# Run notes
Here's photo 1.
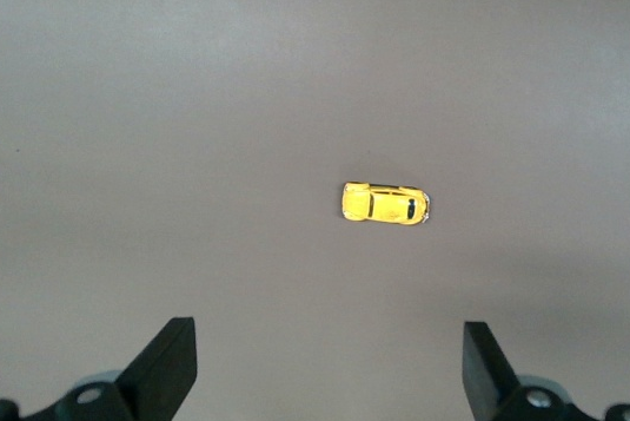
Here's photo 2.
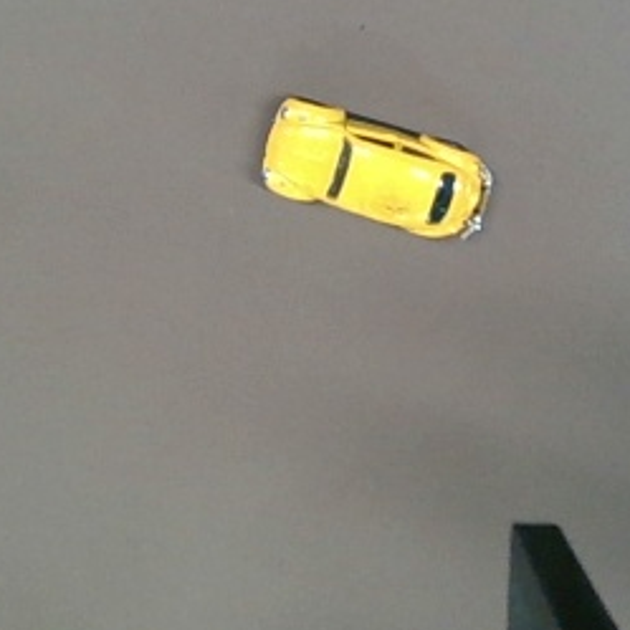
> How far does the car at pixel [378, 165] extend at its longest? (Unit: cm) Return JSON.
{"result_cm": 11.1}
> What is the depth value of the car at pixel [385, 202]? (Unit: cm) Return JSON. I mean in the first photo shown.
{"result_cm": 56.4}
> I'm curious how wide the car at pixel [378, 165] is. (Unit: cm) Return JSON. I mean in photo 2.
{"result_cm": 4.4}
